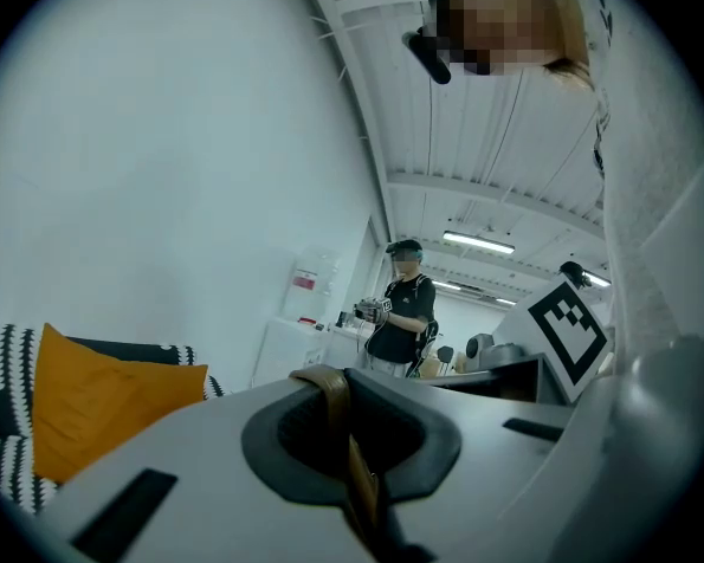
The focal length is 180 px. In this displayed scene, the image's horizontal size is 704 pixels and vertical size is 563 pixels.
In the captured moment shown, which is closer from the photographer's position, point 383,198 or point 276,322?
point 276,322

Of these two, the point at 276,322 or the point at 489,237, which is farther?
the point at 489,237

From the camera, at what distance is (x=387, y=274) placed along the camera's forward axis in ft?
16.331

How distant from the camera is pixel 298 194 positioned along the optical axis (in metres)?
1.090

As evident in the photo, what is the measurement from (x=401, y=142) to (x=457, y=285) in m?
3.941

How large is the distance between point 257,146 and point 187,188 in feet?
1.376

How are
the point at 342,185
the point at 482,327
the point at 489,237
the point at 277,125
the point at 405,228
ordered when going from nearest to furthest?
the point at 277,125, the point at 342,185, the point at 489,237, the point at 405,228, the point at 482,327

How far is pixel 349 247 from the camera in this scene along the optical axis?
2.084 m

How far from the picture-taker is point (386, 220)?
3.487m

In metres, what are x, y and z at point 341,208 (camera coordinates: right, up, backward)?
(-0.099, 0.710, -1.681)

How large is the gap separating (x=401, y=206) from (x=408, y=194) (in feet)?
1.192

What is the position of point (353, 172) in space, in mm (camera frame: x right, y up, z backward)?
(22, 1155, -1734)

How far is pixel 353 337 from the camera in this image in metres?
1.945

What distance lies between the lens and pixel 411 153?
1.883 meters

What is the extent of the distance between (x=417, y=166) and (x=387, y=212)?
0.980m

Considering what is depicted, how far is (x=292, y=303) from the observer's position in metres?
1.076

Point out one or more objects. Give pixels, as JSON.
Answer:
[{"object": "strap", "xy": [361, 479]}]

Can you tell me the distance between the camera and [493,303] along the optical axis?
4409 mm
